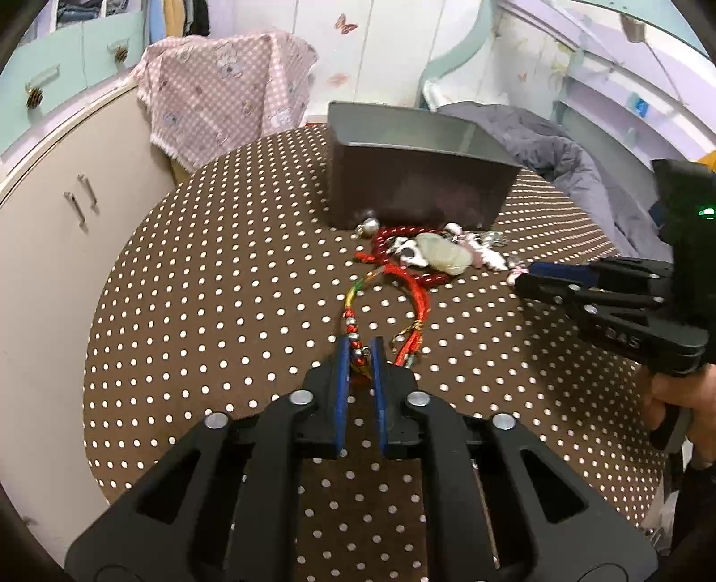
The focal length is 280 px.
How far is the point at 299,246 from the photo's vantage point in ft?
0.597

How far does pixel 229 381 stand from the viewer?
0.119m

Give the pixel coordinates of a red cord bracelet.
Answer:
[413, 293]

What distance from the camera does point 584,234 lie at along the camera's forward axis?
0.851 feet

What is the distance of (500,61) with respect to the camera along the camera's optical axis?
1.190m

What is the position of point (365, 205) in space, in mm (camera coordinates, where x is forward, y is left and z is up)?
(184, -4, 48)

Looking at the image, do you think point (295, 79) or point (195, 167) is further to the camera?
point (295, 79)

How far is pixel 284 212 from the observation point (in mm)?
203

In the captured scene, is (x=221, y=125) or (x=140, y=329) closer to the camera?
(x=140, y=329)

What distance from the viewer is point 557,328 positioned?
164 millimetres

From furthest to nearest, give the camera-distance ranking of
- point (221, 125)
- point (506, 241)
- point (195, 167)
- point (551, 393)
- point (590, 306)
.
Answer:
1. point (195, 167)
2. point (221, 125)
3. point (506, 241)
4. point (551, 393)
5. point (590, 306)

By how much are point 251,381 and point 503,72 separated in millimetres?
2050

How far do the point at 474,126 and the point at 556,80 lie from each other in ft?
6.977

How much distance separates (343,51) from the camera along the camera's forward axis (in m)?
1.141

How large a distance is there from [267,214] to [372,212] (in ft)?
0.263

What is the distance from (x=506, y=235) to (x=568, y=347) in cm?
11.4

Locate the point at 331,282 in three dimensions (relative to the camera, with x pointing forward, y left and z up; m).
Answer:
(0.167, 0.016, -0.003)

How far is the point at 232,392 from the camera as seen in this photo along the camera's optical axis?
0.116 m
